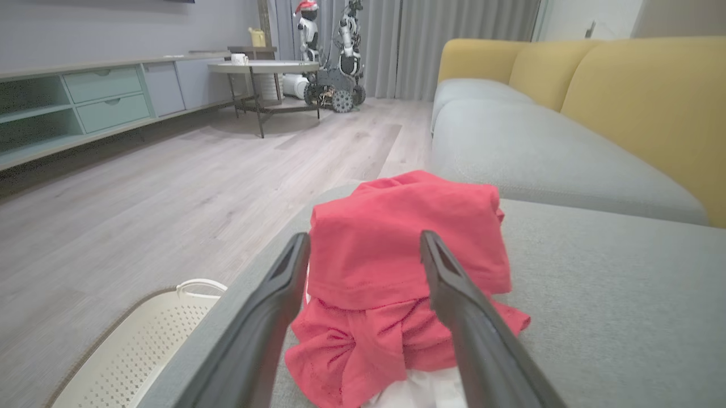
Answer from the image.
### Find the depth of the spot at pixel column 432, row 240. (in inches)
3.9 inches or so.

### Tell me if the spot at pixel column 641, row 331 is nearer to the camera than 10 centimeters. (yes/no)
No

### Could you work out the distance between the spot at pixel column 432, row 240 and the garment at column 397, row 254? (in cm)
About 9.5 centimeters, straight-line.

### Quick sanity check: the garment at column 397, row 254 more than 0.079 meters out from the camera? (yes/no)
Yes

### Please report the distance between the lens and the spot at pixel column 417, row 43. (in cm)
The spot at pixel column 417, row 43 sits about 316.2 centimeters away.

